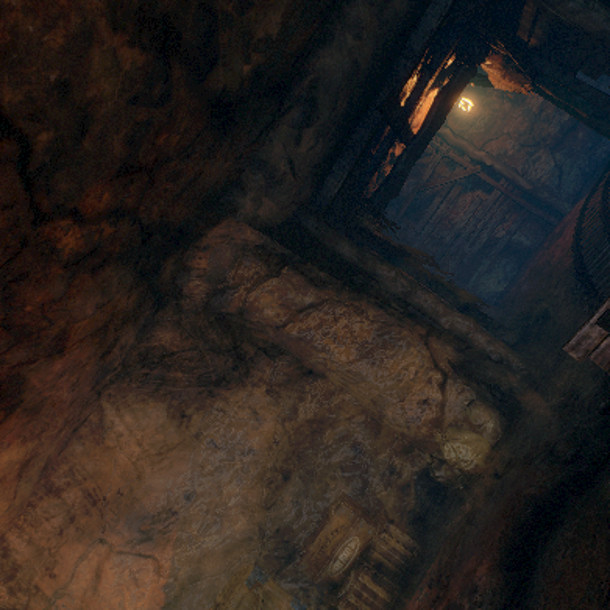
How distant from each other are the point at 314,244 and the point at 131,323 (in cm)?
324

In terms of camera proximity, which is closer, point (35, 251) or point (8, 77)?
point (8, 77)

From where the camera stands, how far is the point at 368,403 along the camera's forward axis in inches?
305

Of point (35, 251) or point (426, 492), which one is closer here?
point (35, 251)

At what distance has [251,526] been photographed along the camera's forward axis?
8068 millimetres

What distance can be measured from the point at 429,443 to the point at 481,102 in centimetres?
1147

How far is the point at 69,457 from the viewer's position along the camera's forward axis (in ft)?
24.7

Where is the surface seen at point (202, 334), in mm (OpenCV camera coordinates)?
(-1627, 491, 7888)

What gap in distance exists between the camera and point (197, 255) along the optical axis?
752 cm

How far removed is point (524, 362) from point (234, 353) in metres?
4.49

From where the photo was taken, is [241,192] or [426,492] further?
[426,492]

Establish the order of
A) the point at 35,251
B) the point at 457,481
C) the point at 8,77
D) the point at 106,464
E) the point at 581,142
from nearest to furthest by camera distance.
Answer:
the point at 8,77 < the point at 35,251 < the point at 457,481 < the point at 106,464 < the point at 581,142

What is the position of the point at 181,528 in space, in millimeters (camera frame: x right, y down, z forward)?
(-2086, 3792, 8208)

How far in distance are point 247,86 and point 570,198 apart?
12527mm

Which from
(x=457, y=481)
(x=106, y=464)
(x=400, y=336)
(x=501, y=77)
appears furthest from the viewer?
(x=501, y=77)

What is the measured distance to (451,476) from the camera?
6.65m

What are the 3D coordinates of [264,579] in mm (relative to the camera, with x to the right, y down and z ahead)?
(-487, 3307, 5772)

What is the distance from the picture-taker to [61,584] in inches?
301

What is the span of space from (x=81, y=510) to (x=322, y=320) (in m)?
4.89

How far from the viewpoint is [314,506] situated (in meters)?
8.25

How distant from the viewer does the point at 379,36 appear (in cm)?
699

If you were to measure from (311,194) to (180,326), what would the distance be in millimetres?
2914

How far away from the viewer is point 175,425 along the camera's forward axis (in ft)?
27.1
